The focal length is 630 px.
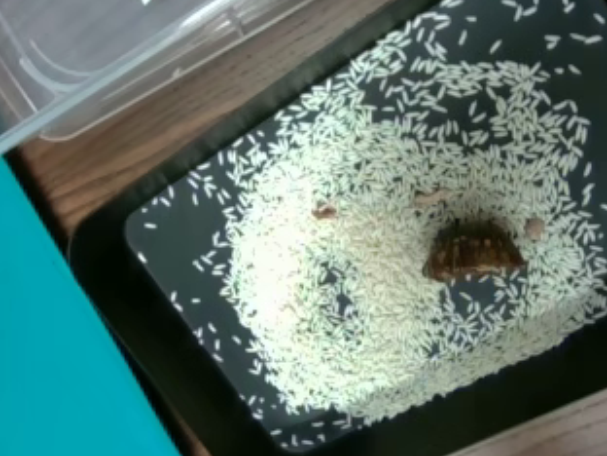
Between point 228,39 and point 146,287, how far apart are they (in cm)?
13.4

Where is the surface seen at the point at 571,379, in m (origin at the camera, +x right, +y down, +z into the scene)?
(0.127, 0.072, 0.295)

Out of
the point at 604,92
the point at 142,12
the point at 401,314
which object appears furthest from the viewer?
the point at 401,314

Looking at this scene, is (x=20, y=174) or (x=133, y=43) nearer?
(x=133, y=43)

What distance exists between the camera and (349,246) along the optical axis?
1.020 ft

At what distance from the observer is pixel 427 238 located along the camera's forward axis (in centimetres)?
30.3

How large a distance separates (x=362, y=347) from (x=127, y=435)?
158 mm

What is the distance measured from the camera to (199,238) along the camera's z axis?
32.4cm

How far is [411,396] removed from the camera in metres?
0.330

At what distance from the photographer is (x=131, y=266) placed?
0.333 metres

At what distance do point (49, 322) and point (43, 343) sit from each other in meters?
0.015

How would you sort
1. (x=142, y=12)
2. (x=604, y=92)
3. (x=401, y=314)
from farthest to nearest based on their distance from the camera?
(x=401, y=314)
(x=142, y=12)
(x=604, y=92)

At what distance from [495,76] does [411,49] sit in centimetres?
3.8

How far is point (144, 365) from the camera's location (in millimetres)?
320

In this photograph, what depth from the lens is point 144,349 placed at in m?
0.323

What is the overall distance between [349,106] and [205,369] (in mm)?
160

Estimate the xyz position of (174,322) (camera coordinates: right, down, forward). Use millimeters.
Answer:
(-70, 51, 339)

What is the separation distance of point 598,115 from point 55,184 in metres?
0.264

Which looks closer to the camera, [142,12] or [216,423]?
[142,12]

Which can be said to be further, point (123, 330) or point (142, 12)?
point (123, 330)

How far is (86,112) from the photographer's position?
1.026 feet

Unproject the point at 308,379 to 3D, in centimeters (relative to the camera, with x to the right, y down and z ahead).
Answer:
(0.2, 8.2, 33.8)

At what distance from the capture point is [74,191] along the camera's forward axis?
331mm
